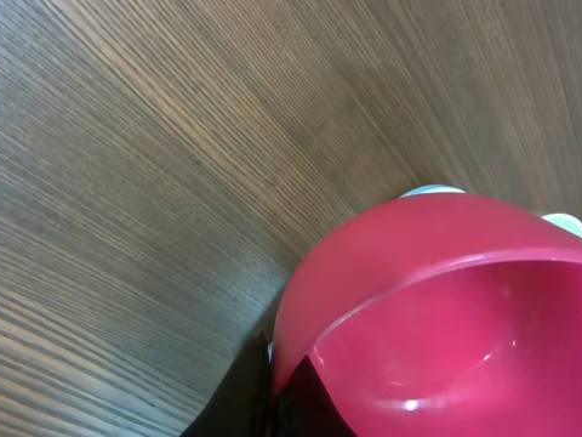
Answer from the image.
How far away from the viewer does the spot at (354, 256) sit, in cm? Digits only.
8.4
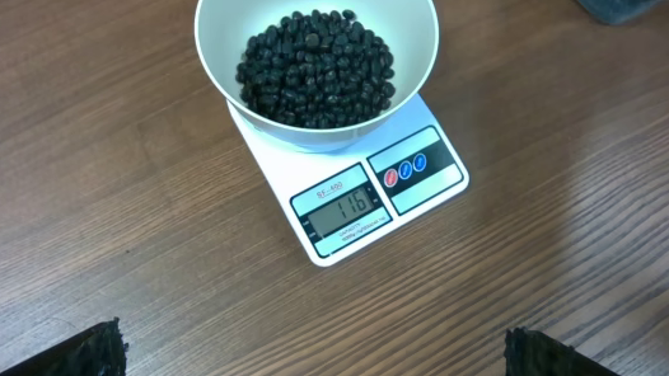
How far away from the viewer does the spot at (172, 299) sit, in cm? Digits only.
31.9
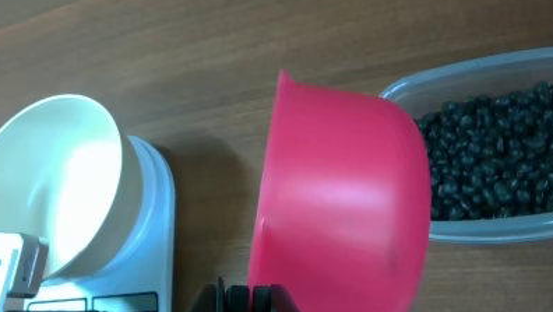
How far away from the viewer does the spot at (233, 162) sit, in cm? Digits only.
42.8
